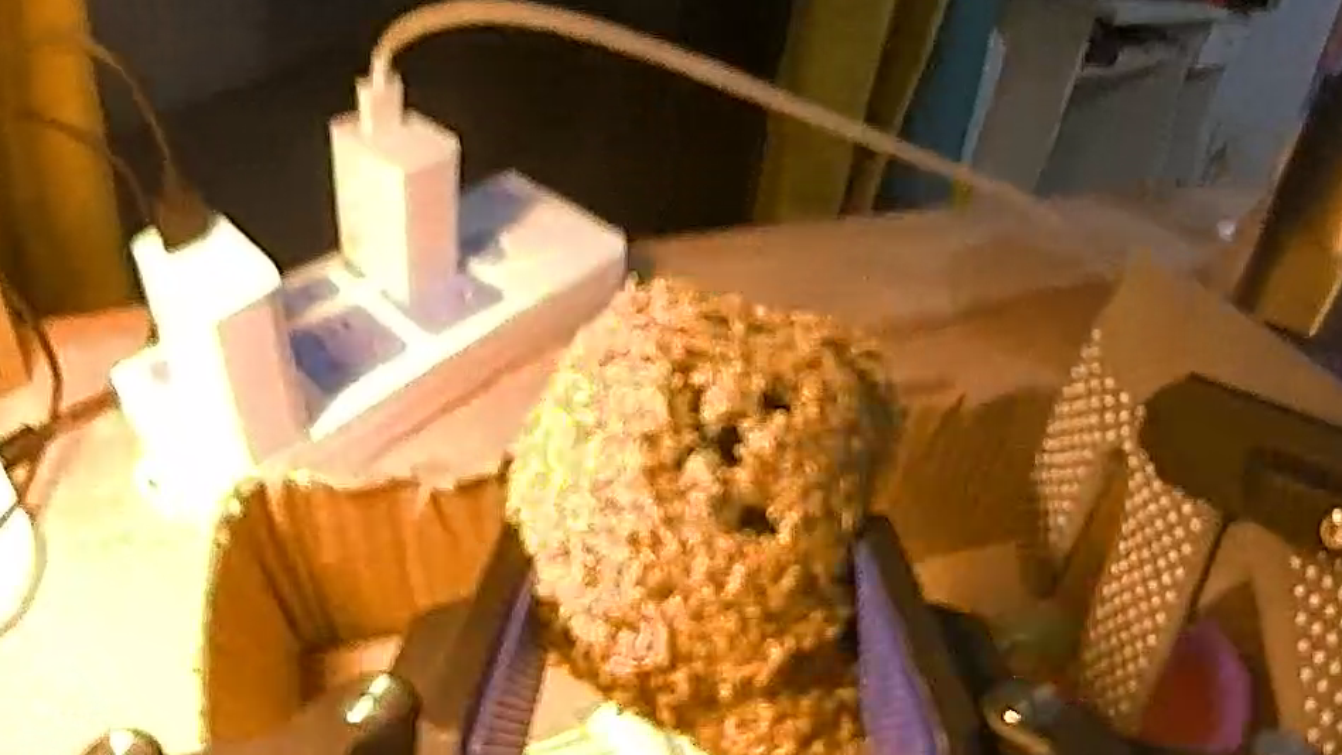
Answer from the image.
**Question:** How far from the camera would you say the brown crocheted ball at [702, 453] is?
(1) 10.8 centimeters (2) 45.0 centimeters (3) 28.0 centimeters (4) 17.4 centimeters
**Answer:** (1)

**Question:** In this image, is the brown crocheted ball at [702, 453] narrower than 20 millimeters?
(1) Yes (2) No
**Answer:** (2)

